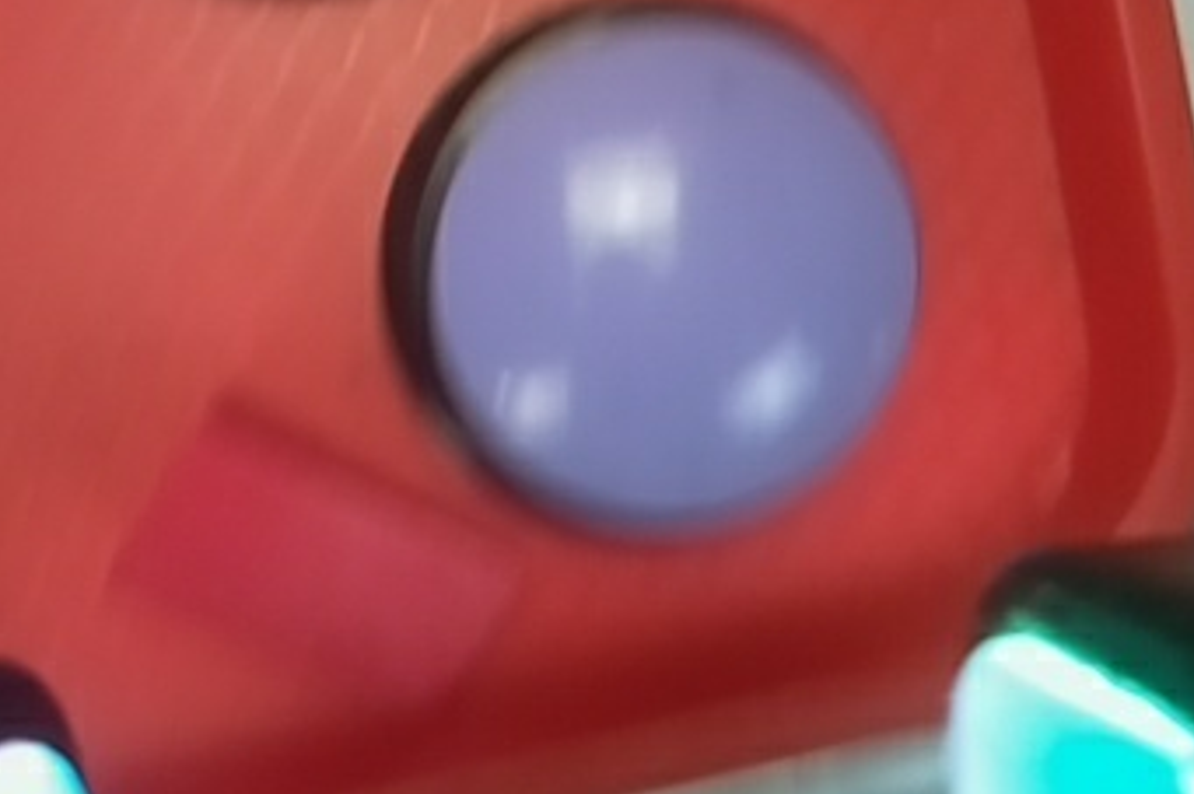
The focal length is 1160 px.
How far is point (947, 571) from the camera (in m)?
0.205
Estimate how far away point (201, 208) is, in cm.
19.2
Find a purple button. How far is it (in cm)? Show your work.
Position in the image: (663, 274)
Edges: (543, 509), (781, 34)
Apparent size = sqrt((781 - 543)**2 + (509 - 34)**2) = 531 px
True size ~ 7.7 cm
Depth = focal length * true size / apparent size = 1160 * 7.7 / 531 = 16.8 cm
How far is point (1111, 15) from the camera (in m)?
0.185
